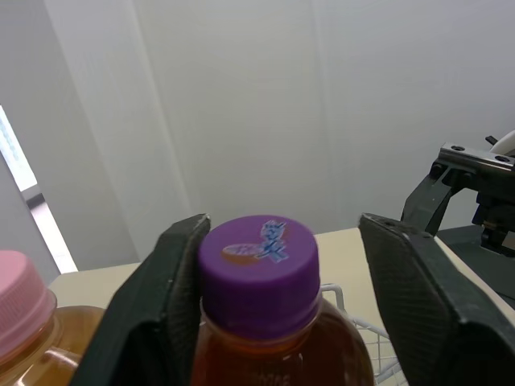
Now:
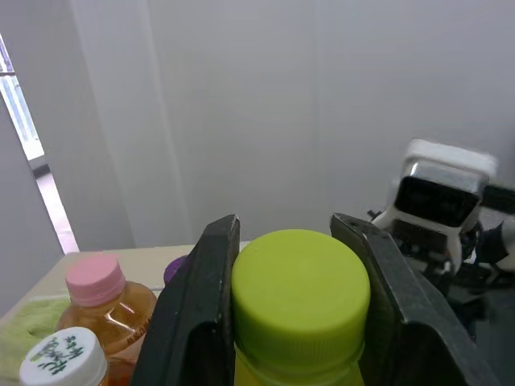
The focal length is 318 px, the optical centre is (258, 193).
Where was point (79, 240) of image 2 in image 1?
[76, 259]
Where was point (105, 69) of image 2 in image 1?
[89, 67]
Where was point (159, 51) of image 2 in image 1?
[148, 46]
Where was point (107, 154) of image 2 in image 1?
[98, 161]
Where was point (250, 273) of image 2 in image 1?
moved
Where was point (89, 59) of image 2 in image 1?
[69, 55]
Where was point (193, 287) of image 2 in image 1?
on the gripper
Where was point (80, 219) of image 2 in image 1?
[76, 236]
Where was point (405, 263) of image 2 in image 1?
on the gripper
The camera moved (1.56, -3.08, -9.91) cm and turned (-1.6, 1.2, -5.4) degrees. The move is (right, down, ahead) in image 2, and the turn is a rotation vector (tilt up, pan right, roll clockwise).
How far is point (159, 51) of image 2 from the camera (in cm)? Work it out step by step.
Same point in image 1: (148, 46)
Lens distortion: small
With the camera's turn undone = (148, 46) rotated by (1.6, -1.2, 5.4) degrees = (154, 24)
Disparity in y = 24 - 51 = -27 px
Pixels from centre = 24 - 193 = -169 px
Depth = (focal length * move down - pixels from centre * move ahead) / disparity = (318 * (-3.08) - (-169) * (-9.91)) / (-27) = (-979.44 - 1674.79) / (-27) = -2654.23 / (-27) = 98.3 cm
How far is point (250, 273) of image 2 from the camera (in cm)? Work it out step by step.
Same point in image 1: it moved, so can't triangulate
Estimated depth: about 7.3 cm
